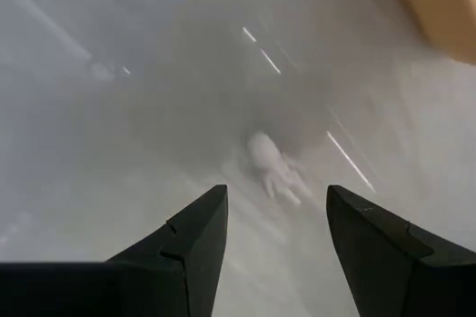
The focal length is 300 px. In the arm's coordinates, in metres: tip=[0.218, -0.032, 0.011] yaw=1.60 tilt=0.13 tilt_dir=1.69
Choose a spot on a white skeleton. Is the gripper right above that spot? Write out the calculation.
White skeleton: pixel (278, 167)
Spot straight below the gripper: (274, 176)
Gap right in the picture: about 0.001 m
Gap up in the picture: about 0.004 m
Picture right, in the arm's axes = (cos(yaw), sin(yaw)) = (cos(1.60), sin(1.60)) = (-0.029, 1.000)
Picture up, in the arm's axes = (-sin(yaw), cos(yaw)) = (-1.000, -0.029)
Move = gap right * picture right + gap up * picture up = 0.001 * (-0.029, 1.000) + 0.004 * (-1.000, -0.029) = (-0.004, 0.001) m
New position = tip + move = (0.218, -0.032) + (-0.004, 0.001) = (0.214, -0.031) m
Length of the move = sqrt((-0.004)^2 + 0.001^2) = 0.004 m
Lined up (within 0.02 m)? 0.004 < 0.02, so yes
